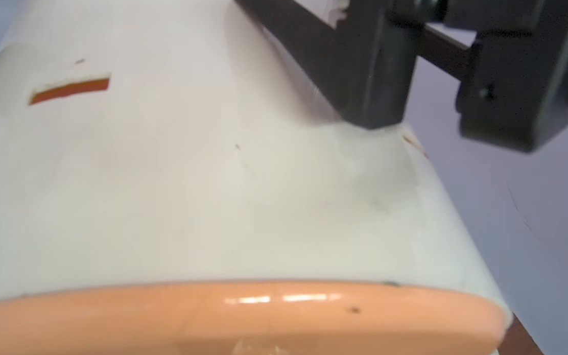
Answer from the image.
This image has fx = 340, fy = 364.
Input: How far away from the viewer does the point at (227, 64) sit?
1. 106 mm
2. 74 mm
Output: 1
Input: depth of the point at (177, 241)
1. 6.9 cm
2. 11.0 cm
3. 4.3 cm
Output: 1
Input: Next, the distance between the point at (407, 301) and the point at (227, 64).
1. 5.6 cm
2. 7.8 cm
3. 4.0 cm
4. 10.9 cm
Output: 2
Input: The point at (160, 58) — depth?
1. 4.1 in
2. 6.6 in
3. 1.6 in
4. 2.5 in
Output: 1
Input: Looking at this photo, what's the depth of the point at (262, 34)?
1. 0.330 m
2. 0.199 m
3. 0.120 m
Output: 3
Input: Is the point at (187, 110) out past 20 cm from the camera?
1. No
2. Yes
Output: 1
